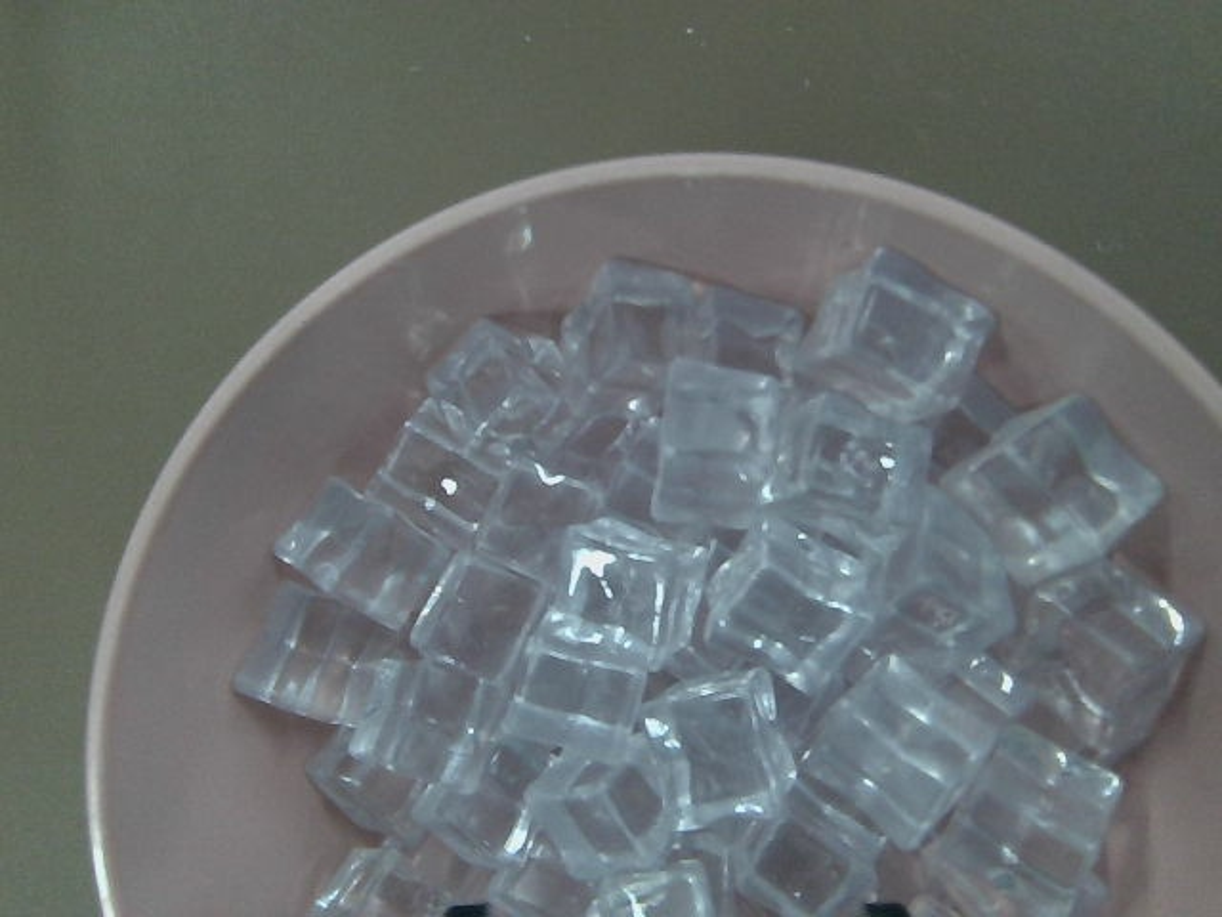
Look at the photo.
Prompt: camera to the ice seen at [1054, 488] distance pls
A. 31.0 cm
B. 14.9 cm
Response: B

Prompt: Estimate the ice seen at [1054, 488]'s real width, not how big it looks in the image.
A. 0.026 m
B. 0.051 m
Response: A

